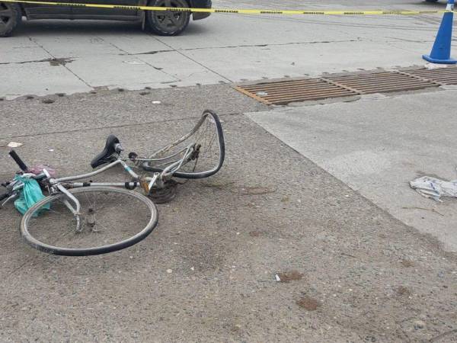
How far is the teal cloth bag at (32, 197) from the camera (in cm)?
408.6
